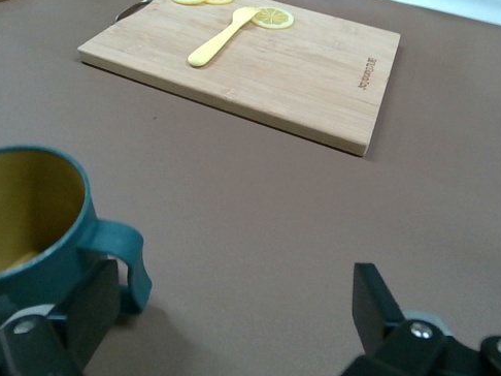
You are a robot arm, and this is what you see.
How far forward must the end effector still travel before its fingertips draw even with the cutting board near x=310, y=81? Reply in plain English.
Along where the gripper points, the separation between its tips and the cutting board near x=310, y=81 is 0.280 metres.
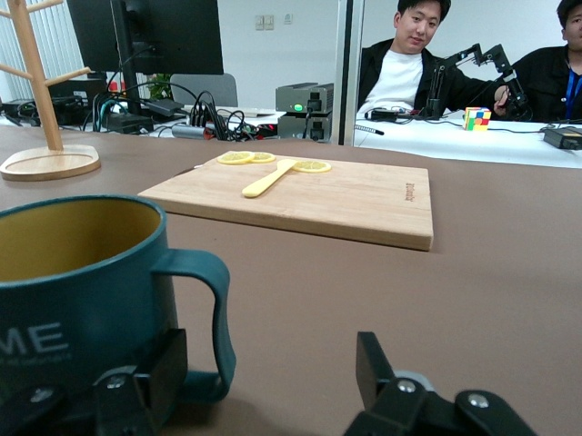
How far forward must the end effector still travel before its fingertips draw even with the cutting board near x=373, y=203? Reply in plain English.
Along where the gripper points, the separation between its tips and the cutting board near x=373, y=203 is 0.234 metres.
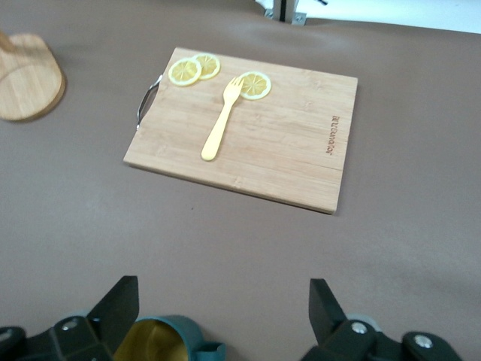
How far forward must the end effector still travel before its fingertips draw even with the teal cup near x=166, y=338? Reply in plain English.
Along where the gripper points, the separation between its tips and the teal cup near x=166, y=338 is 0.178 metres.
